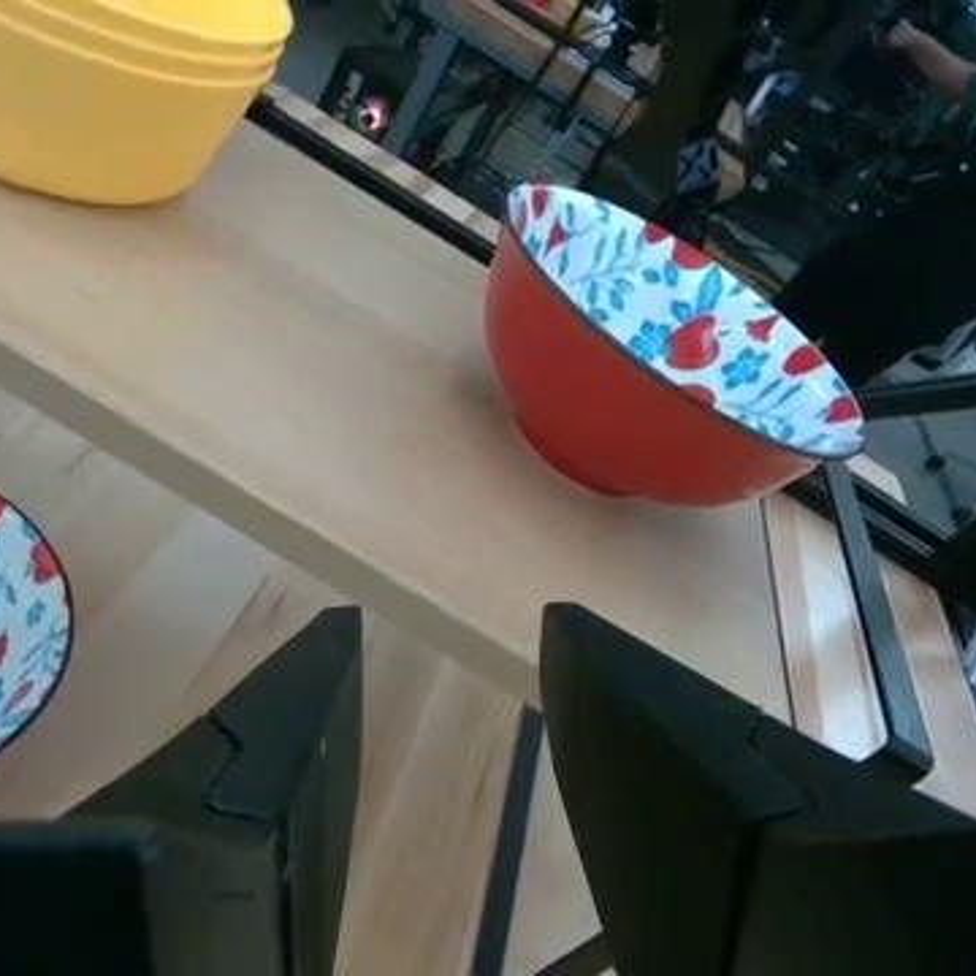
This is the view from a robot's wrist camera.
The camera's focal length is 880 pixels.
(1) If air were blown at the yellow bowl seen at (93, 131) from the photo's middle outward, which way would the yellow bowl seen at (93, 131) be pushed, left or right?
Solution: left
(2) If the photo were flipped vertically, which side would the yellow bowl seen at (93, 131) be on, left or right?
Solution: left
